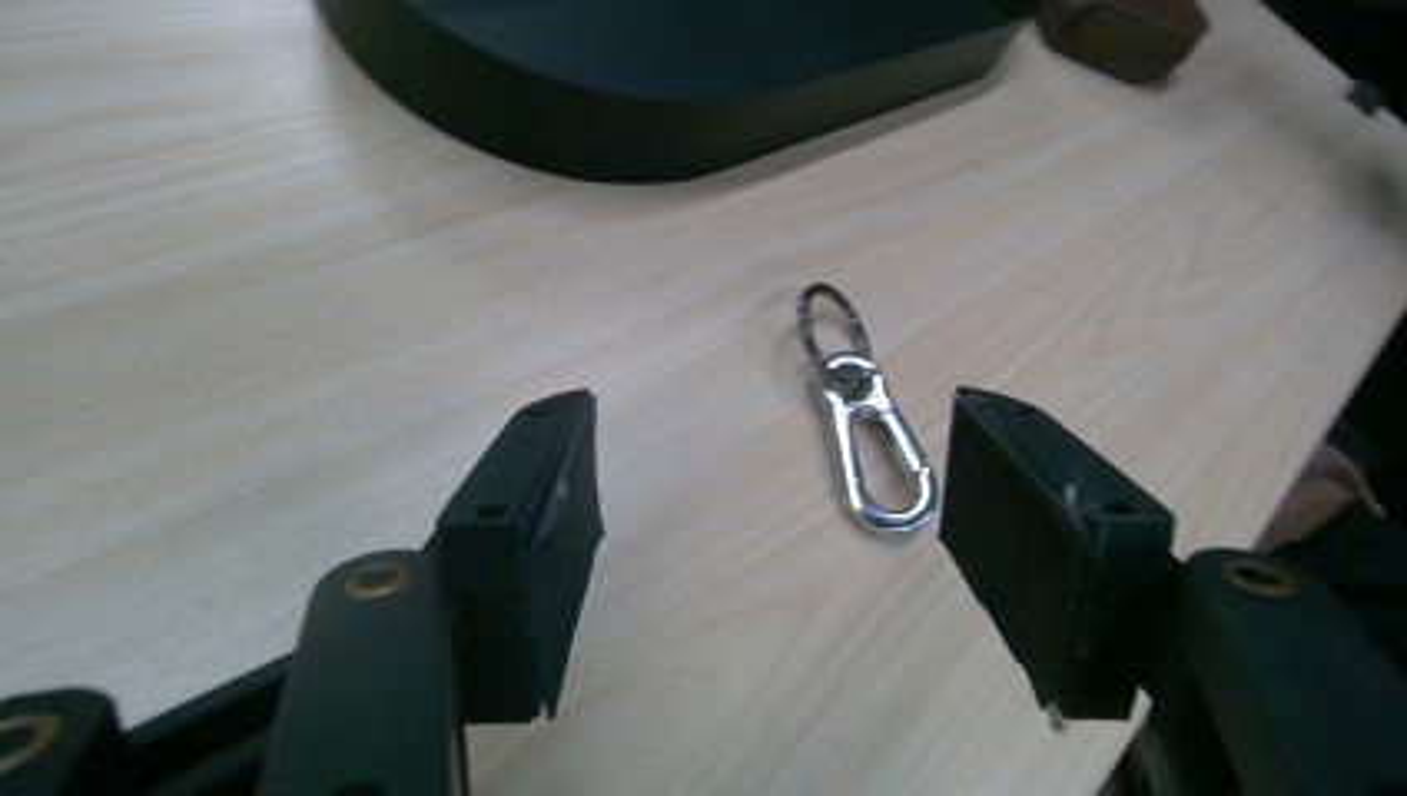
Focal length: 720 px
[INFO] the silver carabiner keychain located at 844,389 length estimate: 6.5 cm
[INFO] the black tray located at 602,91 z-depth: 17.0 cm
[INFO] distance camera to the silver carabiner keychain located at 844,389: 18.6 cm
